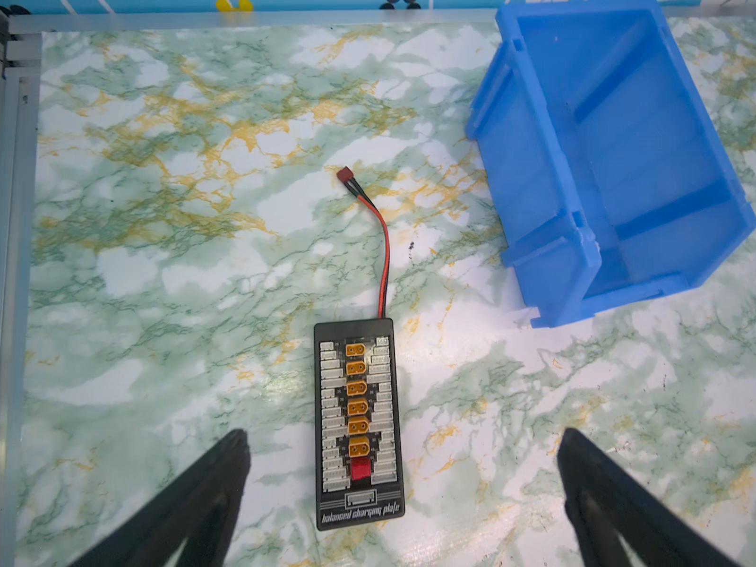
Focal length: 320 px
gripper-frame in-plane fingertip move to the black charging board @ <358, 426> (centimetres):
left by 2.8, down by 13.2
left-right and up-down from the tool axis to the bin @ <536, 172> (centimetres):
right by 11.4, up by 3.7
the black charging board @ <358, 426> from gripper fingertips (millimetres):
175
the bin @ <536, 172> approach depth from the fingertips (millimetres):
197
